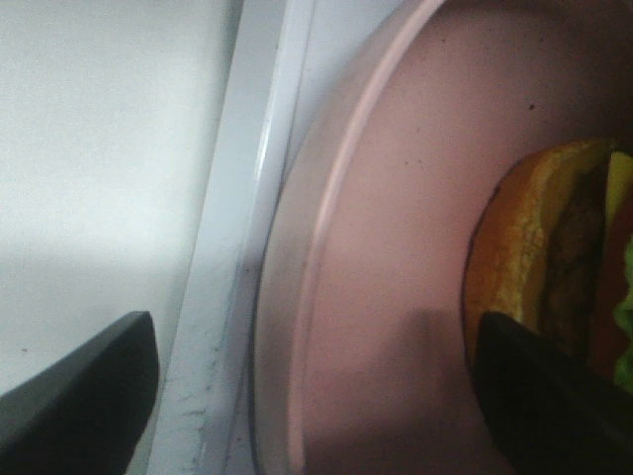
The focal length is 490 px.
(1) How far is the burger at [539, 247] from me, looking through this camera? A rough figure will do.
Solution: 6 inches.
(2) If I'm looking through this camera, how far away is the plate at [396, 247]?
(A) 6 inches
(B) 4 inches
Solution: A
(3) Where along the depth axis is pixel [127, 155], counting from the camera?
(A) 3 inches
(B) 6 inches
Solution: B
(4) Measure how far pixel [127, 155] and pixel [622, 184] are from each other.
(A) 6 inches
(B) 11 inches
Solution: A
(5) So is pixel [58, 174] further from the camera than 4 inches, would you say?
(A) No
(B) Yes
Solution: B
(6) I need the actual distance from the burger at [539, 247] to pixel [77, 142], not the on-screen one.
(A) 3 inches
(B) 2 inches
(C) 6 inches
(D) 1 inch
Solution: C
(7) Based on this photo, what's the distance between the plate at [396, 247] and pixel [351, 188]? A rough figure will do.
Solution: 1 inch.
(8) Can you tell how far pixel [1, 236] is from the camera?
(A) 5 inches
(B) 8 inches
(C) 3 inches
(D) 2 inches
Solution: A
